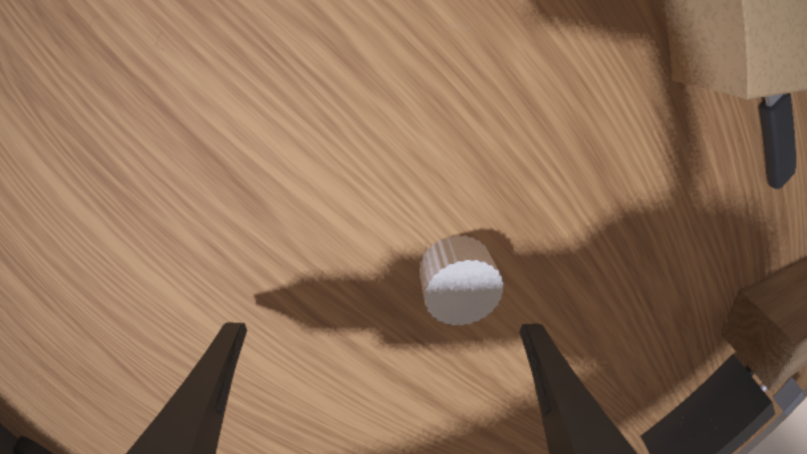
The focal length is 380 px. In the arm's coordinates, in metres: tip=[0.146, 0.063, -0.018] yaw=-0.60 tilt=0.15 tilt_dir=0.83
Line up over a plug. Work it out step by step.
Plug: pixel (778, 138)
Spot straight below the gripper: (382, 305)
Gap right in the picture ≈ 0.165 m
Gap up in the picture ≈ 0.073 m
Picture right, in the arm's axes = (cos(yaw), sin(yaw)) = (cos(-0.60), sin(-0.60)) = (0.825, -0.565)
Picture up, in the arm's axes = (-sin(yaw), cos(yaw)) = (0.565, 0.825)
Move = gap right * picture right + gap up * picture up = 0.165 * (0.825, -0.565) + 0.073 * (0.565, 0.825) = (0.177, -0.033) m
New position = tip + move = (0.146, 0.063) + (0.177, -0.033) = (0.323, 0.030) m
Length of the move = sqrt(0.177^2 + (-0.033)^2) = 0.180 m
Already lined up (within 0.02 m)? 0.180 >= 0.02, so no
